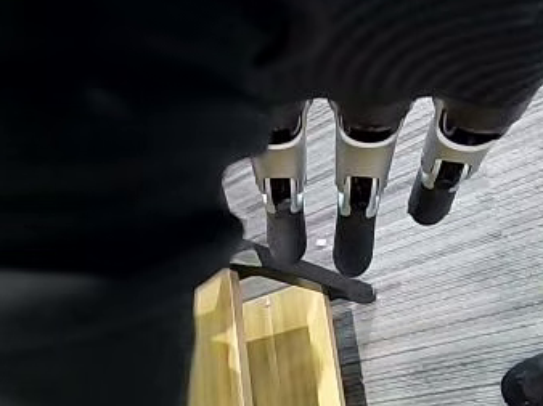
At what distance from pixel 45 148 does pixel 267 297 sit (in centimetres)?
60.3

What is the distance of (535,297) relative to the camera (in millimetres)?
514

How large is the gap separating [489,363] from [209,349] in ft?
1.080

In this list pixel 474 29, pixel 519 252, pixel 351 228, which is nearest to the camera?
pixel 474 29

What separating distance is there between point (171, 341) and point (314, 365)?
54.1cm

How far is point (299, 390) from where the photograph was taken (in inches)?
22.03

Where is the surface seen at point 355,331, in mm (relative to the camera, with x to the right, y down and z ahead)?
(116, 176, 646)

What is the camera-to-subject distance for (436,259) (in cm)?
60.2

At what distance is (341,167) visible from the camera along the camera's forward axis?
0.139 meters

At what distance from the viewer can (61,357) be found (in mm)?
45

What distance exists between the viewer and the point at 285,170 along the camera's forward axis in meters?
0.134

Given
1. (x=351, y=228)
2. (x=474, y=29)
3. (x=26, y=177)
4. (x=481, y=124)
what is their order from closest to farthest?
(x=26, y=177)
(x=474, y=29)
(x=481, y=124)
(x=351, y=228)

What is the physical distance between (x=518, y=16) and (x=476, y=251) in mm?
560

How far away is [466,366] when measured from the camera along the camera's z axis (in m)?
0.539

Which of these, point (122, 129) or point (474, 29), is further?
point (474, 29)

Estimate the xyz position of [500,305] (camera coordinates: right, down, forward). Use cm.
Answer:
(26.8, 11.8, 53.5)

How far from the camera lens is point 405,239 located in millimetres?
638

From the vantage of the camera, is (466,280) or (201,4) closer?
(201,4)

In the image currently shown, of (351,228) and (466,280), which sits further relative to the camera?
(466,280)

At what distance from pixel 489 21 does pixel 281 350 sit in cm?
56.9

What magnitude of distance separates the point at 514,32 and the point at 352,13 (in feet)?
0.077

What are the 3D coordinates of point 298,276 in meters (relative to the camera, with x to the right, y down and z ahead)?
(0.029, 0.081, 0.533)

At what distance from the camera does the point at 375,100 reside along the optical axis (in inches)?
3.12
